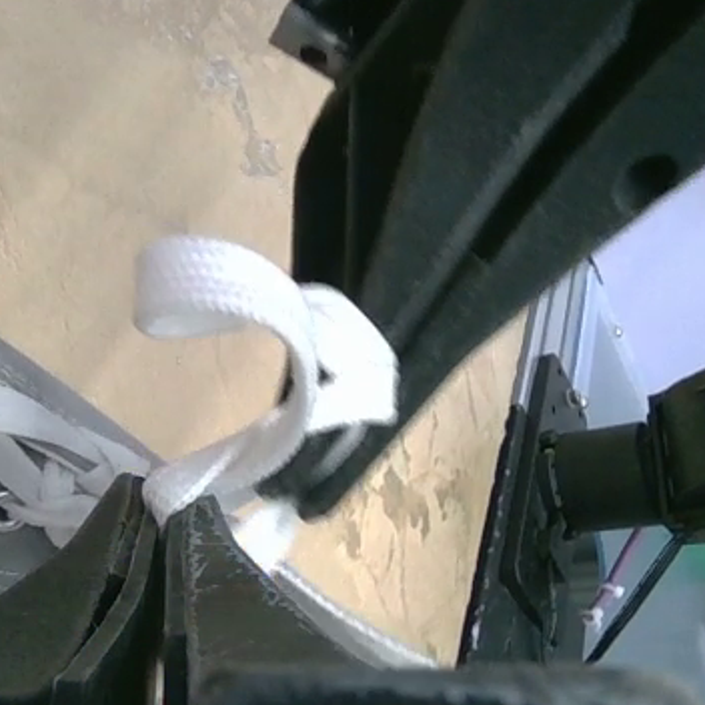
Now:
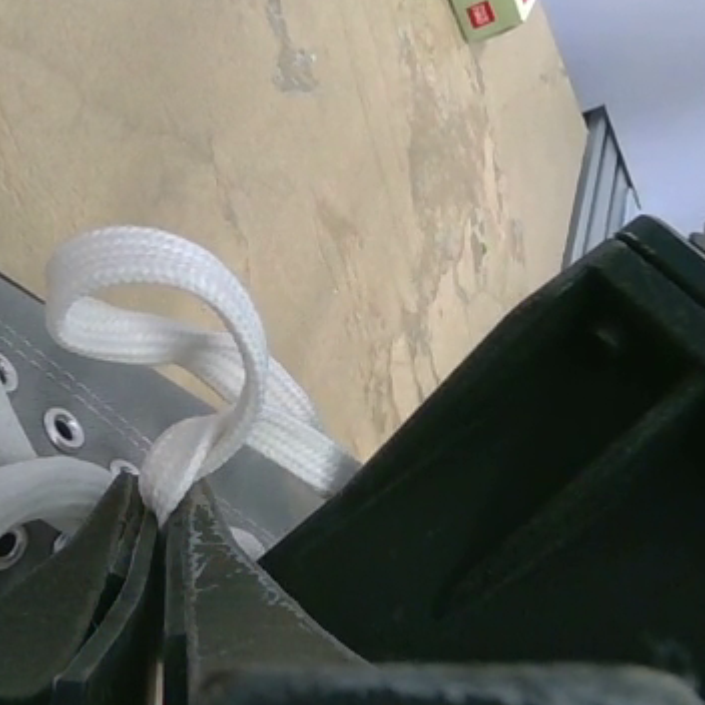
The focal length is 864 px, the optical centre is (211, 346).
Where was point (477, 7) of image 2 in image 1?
hidden
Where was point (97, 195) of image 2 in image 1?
[83, 262]
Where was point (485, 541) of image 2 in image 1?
moved
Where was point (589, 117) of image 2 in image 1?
hidden
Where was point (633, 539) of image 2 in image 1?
moved
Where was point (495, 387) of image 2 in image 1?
moved
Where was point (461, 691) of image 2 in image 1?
on the gripper
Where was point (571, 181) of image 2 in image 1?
hidden
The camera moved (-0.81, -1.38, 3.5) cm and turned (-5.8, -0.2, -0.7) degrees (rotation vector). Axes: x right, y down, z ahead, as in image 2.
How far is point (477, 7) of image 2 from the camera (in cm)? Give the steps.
In image 1: hidden, so can't triangulate
Depth: about 46.8 cm
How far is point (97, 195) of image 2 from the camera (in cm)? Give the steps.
In image 1: (83, 262)
Lens distortion: small
Corrected for the turn = (83, 262) rotated by (5.8, 0.2, 0.7) degrees = (86, 171)
Disparity in y = 171 - 195 = -24 px
Pixels from centre = 171 - 346 = -175 px
Depth = (focal length * move down - pixels from centre * move ahead) / disparity = (864 * (-1.38) - (-175) * 3.5) / (-24) = (-1192.32 - (-612.5)) / (-24) = -579.82 / (-24) = 24.2 cm
